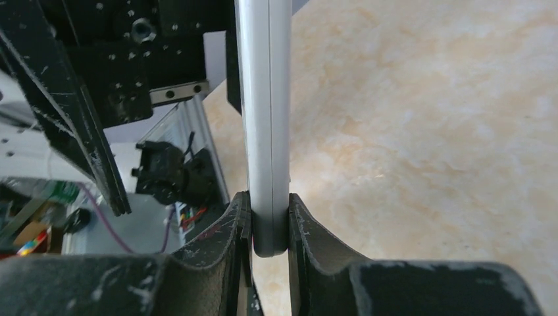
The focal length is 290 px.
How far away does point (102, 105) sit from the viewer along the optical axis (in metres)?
0.168

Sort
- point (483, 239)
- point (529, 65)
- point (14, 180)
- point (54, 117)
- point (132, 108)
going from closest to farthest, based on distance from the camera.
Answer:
point (54, 117)
point (132, 108)
point (483, 239)
point (529, 65)
point (14, 180)

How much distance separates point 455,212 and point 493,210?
0.114 ft

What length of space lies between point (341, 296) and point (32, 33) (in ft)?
0.505

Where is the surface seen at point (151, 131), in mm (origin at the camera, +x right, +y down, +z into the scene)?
(-348, -78, 771)

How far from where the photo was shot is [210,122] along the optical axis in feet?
2.079

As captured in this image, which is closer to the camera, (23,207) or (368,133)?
(368,133)

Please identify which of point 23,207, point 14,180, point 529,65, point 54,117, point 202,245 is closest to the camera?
point 202,245

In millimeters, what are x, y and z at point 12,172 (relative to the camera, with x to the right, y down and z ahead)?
(-339, 16, 357)

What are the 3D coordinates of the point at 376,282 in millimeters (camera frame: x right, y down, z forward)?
(11, 14, 32)

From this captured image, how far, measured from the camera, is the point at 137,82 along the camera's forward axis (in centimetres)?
17.4

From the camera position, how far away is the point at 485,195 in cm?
29.9

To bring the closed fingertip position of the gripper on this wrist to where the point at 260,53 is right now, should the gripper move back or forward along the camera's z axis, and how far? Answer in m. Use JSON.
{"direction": "back", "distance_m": 0.060}

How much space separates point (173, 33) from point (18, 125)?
0.331 m

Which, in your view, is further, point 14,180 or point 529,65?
point 14,180

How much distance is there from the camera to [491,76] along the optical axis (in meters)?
0.339

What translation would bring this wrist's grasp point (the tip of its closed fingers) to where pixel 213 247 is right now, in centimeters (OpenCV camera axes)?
(-1.4, 0.4, -7.0)

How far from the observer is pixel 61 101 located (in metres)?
0.120

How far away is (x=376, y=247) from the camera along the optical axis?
34.3cm

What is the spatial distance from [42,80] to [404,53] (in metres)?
0.432

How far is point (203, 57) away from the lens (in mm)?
205

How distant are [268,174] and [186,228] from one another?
1.583ft

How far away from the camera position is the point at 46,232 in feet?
6.625

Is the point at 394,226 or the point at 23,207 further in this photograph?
the point at 23,207

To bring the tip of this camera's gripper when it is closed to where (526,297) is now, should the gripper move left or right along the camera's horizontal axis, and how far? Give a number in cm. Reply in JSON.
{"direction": "right", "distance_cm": 3.2}

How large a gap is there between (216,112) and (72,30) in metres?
0.489

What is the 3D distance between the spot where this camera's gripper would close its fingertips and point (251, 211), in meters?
0.034
